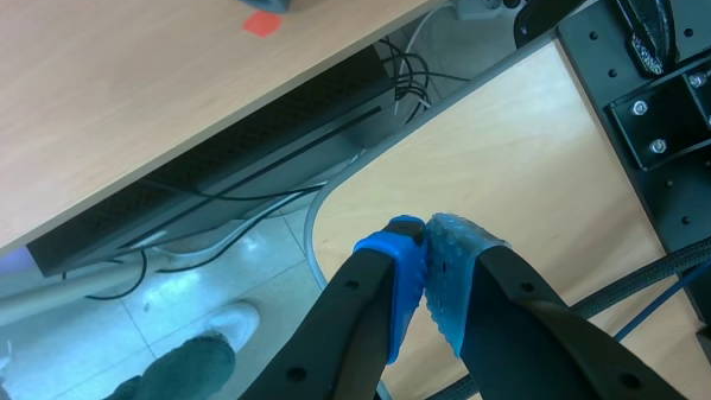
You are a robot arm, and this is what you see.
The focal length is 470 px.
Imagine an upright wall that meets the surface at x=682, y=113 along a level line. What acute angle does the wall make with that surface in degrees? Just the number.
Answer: 85
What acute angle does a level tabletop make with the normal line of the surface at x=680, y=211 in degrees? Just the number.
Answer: 86
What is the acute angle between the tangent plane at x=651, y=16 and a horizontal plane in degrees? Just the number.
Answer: 78
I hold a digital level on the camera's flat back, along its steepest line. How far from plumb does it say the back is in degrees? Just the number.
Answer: 83
